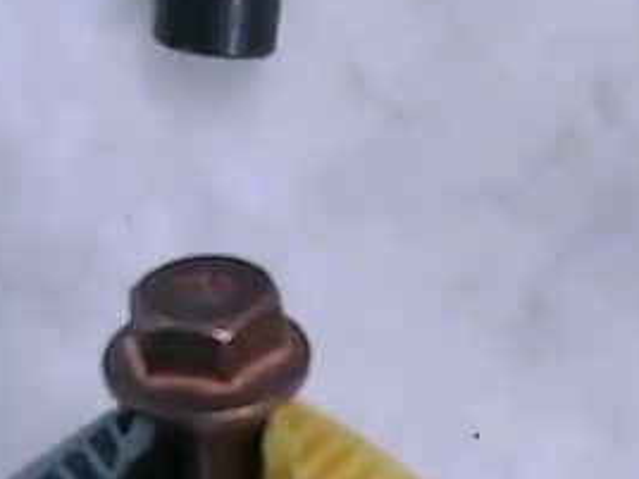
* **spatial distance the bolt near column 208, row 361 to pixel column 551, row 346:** 8.5 cm.
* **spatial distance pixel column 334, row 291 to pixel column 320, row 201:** 1.6 cm.
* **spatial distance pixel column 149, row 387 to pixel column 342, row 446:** 2.2 cm.
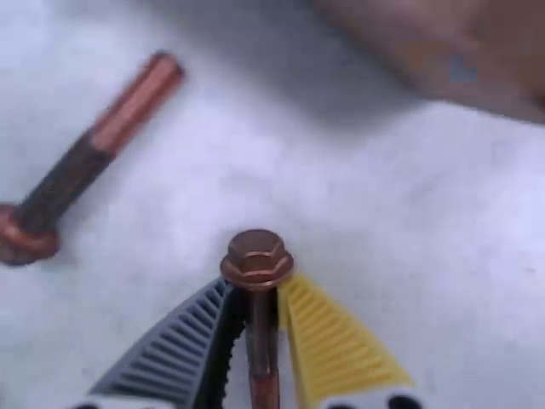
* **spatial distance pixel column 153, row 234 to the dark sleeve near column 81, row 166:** 2.7 cm.
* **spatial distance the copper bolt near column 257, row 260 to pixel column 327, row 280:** 2.8 cm.
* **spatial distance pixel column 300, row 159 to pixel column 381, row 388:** 5.7 cm.
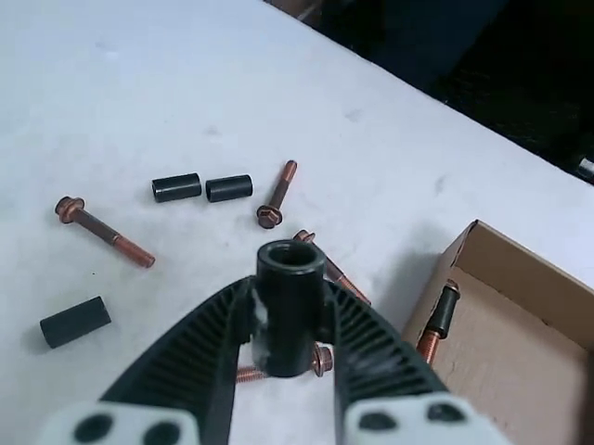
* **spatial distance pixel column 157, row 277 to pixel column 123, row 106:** 17.2 cm.
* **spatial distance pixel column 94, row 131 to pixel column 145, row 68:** 9.4 cm.
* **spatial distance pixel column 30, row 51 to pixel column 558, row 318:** 50.0 cm.
